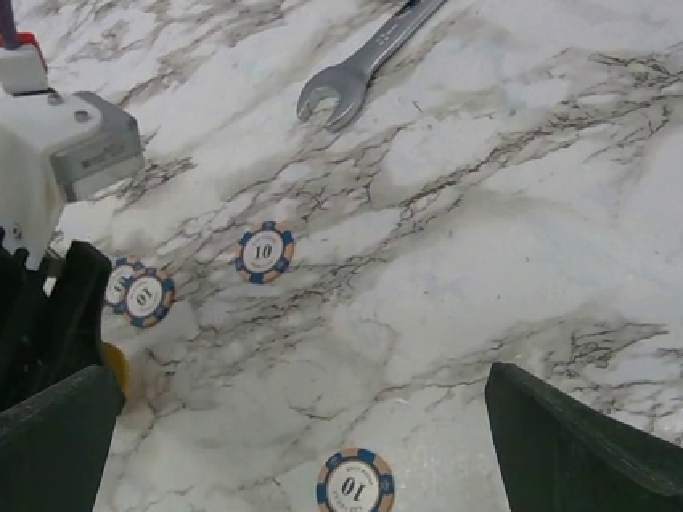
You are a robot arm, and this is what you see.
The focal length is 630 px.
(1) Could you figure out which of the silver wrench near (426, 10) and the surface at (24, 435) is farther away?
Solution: the silver wrench near (426, 10)
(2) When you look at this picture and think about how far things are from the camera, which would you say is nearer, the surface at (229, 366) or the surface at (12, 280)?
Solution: the surface at (12, 280)
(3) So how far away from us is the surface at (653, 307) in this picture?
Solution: roughly 0.281 meters
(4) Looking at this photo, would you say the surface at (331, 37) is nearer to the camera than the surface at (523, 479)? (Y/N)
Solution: N
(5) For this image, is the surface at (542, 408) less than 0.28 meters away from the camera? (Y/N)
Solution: Y
